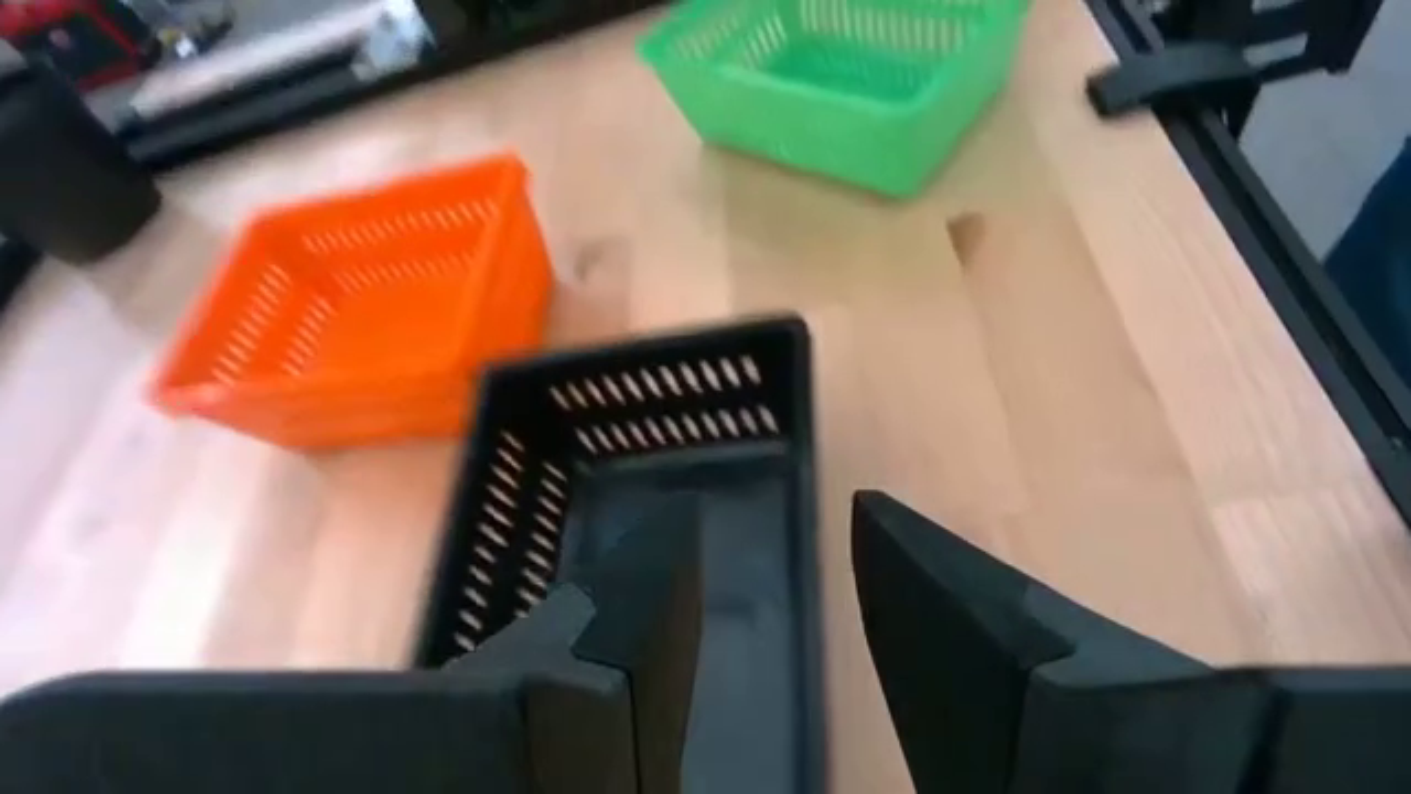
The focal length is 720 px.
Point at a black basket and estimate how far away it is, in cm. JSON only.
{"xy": [633, 426], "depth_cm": 25.8}
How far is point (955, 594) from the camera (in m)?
0.07
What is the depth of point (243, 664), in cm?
28.2
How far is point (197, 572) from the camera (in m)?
0.32
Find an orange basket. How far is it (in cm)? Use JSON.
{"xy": [380, 290], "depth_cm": 37.5}
